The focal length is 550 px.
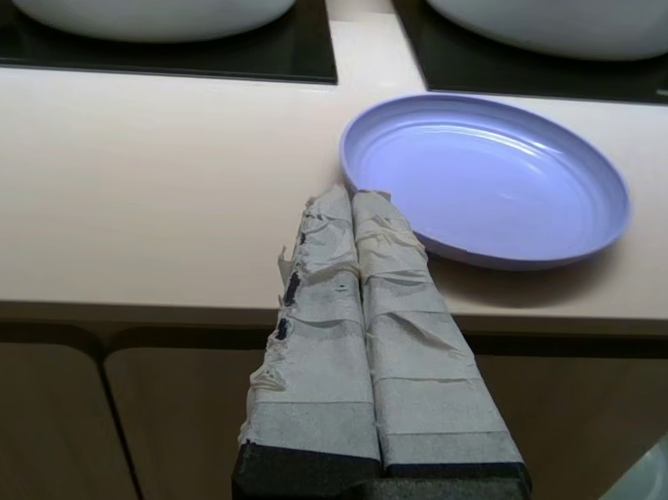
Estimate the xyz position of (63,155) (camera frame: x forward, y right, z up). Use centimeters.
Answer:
(39.2, -19.7, 6.9)

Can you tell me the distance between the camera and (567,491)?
1.594 ft

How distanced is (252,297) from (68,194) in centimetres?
15.5

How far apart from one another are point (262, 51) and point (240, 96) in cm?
9.0

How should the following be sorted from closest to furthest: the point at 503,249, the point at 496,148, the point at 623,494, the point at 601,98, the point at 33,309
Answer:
the point at 33,309, the point at 503,249, the point at 496,148, the point at 601,98, the point at 623,494

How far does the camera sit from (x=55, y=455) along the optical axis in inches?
15.62

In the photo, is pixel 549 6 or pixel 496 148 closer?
pixel 496 148

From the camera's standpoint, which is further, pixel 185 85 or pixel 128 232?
pixel 185 85

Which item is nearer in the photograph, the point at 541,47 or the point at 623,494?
the point at 541,47

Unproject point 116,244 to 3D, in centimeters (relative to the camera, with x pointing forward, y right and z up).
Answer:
(33.4, -13.4, 0.3)

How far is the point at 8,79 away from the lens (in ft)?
1.504

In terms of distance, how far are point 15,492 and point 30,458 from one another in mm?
62

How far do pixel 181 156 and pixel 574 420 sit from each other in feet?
1.118

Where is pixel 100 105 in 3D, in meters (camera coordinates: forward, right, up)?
(0.443, -0.192, 0.119)

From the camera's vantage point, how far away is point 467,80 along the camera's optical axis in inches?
21.42

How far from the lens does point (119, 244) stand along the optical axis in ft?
1.095

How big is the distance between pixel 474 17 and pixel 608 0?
130mm

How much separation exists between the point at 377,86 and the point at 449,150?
0.126m

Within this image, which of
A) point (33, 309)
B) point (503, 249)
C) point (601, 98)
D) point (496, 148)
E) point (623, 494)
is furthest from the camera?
point (623, 494)

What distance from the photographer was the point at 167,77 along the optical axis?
48.8 centimetres

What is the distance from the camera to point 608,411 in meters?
0.394

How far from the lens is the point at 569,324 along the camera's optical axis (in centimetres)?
32.9

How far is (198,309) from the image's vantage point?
30.7cm
